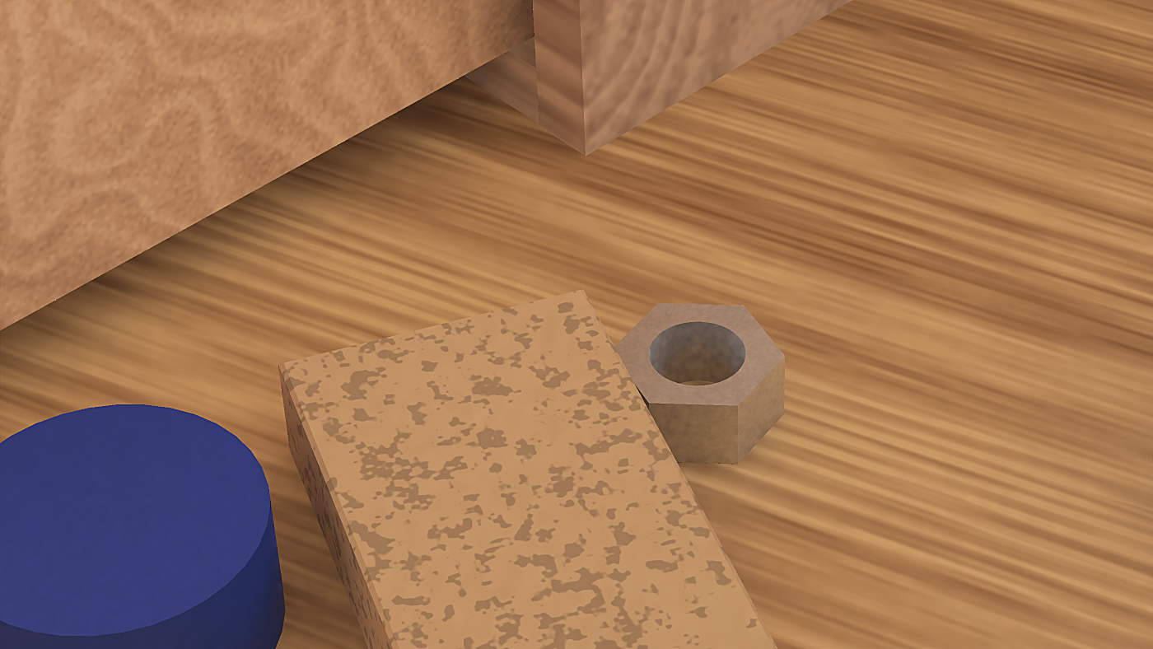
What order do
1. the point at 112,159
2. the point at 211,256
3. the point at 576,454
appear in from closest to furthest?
the point at 576,454 → the point at 112,159 → the point at 211,256

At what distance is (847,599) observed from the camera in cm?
46.9

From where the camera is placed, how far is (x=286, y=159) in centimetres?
53.6

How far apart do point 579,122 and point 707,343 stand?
0.230ft

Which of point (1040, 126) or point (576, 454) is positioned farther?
point (1040, 126)

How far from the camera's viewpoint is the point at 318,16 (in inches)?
20.62

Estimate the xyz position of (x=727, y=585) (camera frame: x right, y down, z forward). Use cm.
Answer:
(2.3, 4.0, 44.4)

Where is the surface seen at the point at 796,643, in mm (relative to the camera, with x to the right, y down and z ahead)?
(35, 50, 463)

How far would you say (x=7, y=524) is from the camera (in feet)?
1.492

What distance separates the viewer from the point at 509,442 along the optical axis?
46.9 cm

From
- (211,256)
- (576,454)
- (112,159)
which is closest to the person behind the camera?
(576,454)

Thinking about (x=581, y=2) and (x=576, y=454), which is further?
(x=581, y=2)

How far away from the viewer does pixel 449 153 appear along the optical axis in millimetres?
562

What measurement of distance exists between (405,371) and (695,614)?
7.3 cm

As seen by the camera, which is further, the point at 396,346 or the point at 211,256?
the point at 211,256

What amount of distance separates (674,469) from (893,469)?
0.155ft

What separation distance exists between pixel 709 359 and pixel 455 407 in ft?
0.173

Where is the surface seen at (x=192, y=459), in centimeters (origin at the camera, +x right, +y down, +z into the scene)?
(-6.1, 2.1, 46.5)

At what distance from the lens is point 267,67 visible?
521 mm

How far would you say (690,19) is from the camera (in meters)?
0.562

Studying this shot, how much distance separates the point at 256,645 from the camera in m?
0.458
